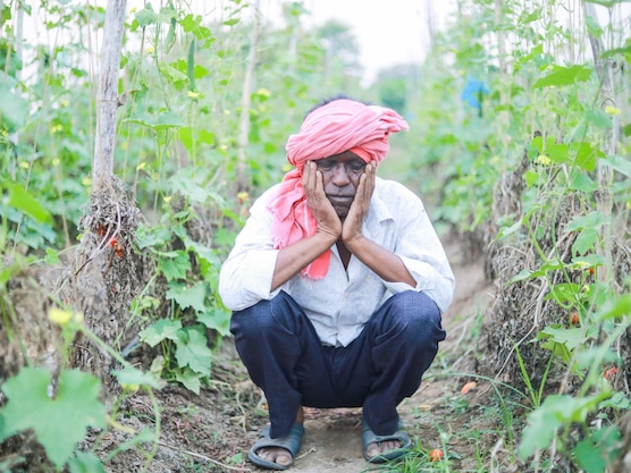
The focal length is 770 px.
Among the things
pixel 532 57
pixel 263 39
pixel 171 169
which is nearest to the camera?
pixel 532 57

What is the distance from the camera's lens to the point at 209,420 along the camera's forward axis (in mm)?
2895

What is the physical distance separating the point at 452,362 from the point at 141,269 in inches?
60.6

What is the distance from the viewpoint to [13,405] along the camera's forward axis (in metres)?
1.53

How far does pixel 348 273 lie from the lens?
2666mm

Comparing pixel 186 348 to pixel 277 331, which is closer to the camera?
pixel 277 331

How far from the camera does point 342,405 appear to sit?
2.79 m

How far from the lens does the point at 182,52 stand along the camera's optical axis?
10.9ft

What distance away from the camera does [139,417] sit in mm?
2620

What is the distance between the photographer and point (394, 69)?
1110 inches

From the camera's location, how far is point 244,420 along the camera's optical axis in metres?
2.98

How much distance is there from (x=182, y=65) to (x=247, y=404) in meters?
1.37

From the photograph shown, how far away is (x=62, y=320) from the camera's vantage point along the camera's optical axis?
1.55 metres

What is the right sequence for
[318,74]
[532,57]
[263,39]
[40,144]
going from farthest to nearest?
[318,74] → [263,39] → [40,144] → [532,57]

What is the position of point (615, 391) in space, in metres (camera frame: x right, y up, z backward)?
(0.82, -0.43, -2.10)

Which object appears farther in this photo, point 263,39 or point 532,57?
point 263,39

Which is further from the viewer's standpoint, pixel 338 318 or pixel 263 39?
pixel 263 39

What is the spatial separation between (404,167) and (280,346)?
6676 mm

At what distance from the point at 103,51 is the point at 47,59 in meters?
0.96

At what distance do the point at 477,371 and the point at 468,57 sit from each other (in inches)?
97.9

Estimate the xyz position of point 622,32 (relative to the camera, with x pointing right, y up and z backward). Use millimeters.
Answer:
(868, 577, -2167)

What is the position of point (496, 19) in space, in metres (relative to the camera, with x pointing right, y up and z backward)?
(0.91, 1.09, -3.84)

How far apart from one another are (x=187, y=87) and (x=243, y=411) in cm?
132
